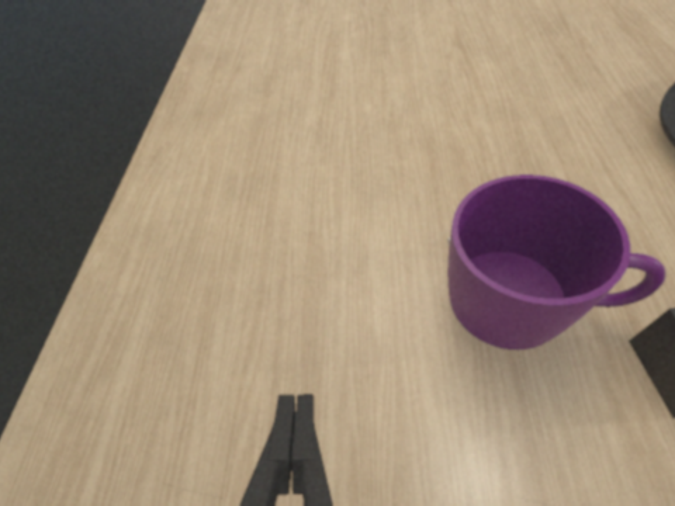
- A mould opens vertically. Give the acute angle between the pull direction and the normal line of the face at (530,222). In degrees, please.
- ~86°
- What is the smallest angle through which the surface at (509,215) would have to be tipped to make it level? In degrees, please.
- ~86°
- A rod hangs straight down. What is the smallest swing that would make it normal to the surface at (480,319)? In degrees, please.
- ~85°
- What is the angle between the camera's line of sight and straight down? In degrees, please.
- ~35°
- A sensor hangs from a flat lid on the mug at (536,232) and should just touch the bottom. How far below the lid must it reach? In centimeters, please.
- ~8.1 centimetres
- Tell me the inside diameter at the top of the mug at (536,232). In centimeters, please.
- ~9.2 centimetres
